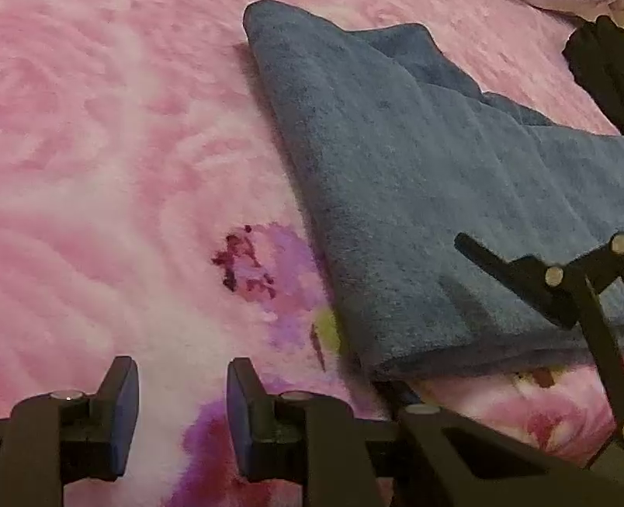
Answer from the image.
pixel of the blue towel: (468, 199)
pixel (165, 267) ↔ pixel (172, 437) distance (cm): 6
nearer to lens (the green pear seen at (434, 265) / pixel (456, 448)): no green pear visible
Distance (pixel (622, 182), pixel (159, 474)) (cm): 45
